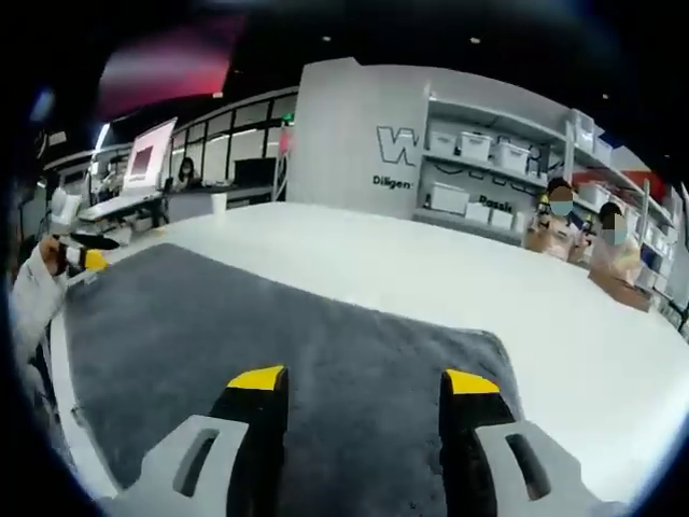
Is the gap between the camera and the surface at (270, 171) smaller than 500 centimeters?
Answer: yes
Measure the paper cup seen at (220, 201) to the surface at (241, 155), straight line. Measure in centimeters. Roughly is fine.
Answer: 388 centimeters
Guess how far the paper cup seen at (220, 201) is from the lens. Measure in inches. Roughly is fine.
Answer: 31 inches
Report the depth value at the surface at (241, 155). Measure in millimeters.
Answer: 3675 millimeters
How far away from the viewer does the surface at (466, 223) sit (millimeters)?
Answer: 2006 millimeters
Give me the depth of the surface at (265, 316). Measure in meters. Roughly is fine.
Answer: 0.25 meters
